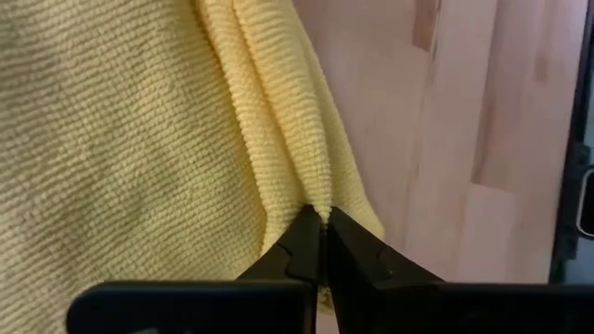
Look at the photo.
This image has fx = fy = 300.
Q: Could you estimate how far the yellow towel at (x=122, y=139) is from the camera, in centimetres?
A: 8 cm
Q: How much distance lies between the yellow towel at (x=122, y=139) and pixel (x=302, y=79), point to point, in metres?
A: 0.05 m
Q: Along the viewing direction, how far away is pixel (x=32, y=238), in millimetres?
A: 75 mm
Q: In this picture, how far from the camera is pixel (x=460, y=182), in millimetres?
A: 157 mm
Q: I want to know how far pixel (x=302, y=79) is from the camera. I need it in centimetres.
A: 9 cm
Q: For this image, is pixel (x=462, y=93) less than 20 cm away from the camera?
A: yes
